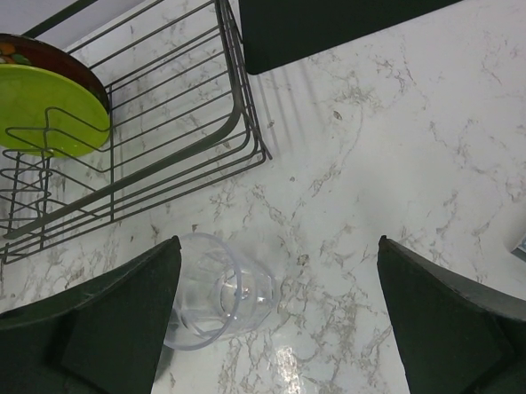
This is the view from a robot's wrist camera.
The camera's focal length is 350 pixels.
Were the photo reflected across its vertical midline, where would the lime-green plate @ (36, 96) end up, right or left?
Right.
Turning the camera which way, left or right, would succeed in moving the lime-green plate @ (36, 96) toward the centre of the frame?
Left.
